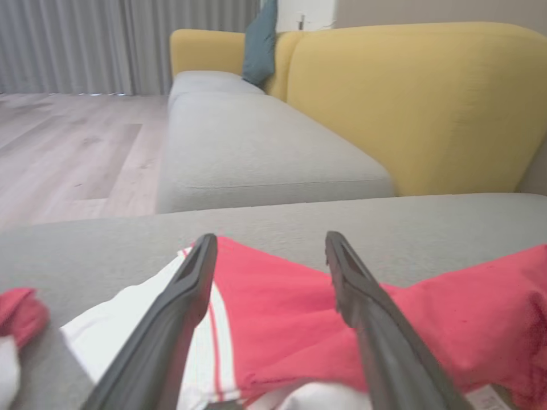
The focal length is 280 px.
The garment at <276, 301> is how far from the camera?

The garment at <276, 301> sits about 23.6 centimeters away.

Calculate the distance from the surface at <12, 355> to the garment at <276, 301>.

About 18.9 centimeters.

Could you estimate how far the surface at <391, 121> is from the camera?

Roughly 75.7 centimeters from the viewpoint.

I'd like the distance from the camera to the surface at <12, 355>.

It's roughly 17.0 centimeters from the lens.

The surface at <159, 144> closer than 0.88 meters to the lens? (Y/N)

N

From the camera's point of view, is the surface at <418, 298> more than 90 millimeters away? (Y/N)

Y

